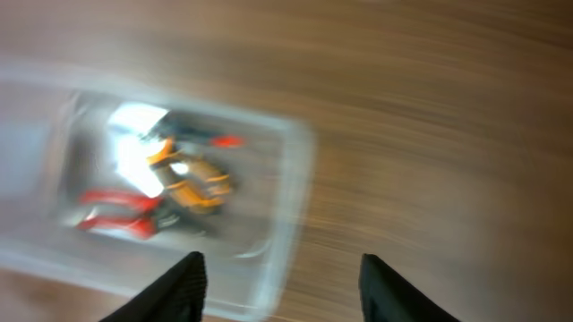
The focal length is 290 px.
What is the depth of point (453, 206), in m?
0.341
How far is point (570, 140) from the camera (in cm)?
33.4
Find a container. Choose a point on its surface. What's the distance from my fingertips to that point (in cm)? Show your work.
Where the fingertips would meet: pixel (283, 266), depth ≈ 9.5 cm
Container: pixel (60, 99), depth ≈ 36.2 cm
Ahead = object depth − fingertip depth = 36.2 − 9.5 = 26.7 cm
Right of the fingertips ≈ -28.1 cm
Down from the fingertips ≈ -11.1 cm
Total distance = √(ahead² + right² + down²) = √(26.7² + (-28.1)² + (-11.1)²) = 40.3 cm
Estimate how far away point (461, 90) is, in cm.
33.9
